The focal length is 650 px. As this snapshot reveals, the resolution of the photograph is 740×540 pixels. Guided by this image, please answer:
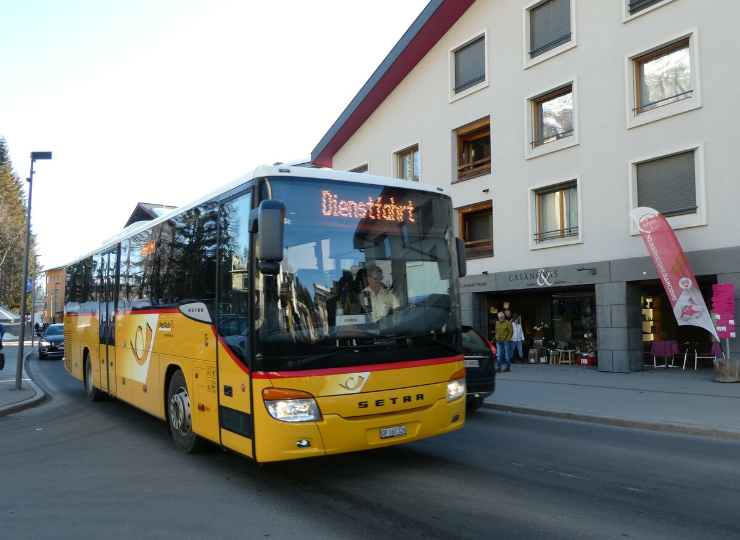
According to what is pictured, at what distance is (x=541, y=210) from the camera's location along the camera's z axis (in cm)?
2059

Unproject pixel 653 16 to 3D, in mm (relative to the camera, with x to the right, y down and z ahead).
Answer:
(7541, -6761, 17172)

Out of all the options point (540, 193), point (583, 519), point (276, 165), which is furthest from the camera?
point (540, 193)

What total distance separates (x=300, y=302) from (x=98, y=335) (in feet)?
23.3

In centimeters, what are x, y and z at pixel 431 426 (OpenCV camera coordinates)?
(60, 152, 625)

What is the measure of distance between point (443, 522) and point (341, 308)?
6.45 feet

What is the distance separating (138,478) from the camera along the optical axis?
6438 mm

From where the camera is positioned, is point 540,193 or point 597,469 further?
point 540,193

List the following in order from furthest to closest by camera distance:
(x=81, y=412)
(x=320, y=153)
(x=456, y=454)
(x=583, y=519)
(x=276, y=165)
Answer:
(x=320, y=153), (x=81, y=412), (x=456, y=454), (x=276, y=165), (x=583, y=519)

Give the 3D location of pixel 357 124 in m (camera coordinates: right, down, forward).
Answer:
(-0.53, -6.41, 28.44)

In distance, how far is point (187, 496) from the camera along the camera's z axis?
576cm

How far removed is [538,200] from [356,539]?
17.5m

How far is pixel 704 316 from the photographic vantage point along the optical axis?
15.2 meters

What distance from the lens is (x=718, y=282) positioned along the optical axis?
50.5 feet

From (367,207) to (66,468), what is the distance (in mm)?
4356

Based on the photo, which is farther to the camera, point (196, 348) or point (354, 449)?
point (196, 348)

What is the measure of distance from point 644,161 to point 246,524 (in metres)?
15.7

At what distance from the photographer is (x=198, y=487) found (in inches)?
238

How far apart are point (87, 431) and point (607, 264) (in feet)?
46.0

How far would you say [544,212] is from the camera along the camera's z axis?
806 inches

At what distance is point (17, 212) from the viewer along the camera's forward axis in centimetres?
7400

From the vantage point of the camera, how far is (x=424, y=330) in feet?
20.4

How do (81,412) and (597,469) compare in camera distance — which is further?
(81,412)
